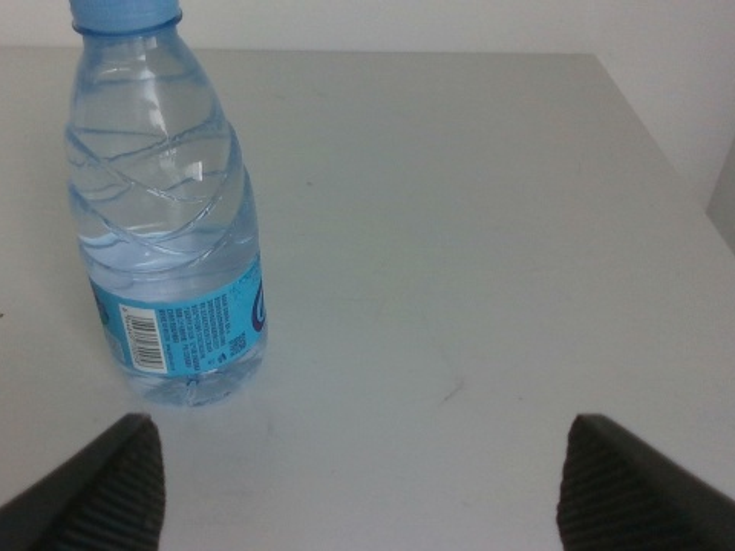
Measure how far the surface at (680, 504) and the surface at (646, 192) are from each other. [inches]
They're about 14.9 inches apart.

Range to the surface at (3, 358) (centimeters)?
That's 29.7 centimeters.

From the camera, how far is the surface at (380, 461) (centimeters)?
I'd estimate 26.4 centimeters.

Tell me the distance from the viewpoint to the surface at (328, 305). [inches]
About 13.2 inches from the camera.

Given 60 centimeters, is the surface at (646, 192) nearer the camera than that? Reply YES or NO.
YES

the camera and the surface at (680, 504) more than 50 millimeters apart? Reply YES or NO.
YES

